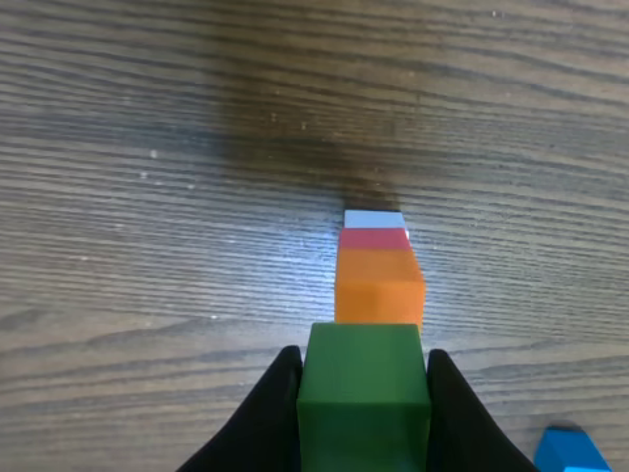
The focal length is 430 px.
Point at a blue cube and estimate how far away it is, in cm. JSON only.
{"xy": [570, 451], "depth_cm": 22.7}
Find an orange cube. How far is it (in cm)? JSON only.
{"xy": [379, 289], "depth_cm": 12.7}
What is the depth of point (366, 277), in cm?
13.0
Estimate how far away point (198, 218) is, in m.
0.19
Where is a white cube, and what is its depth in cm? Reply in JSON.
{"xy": [374, 219], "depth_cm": 18.2}
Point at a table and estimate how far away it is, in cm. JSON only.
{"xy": [100, 197], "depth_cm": 18.9}
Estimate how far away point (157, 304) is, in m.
0.21
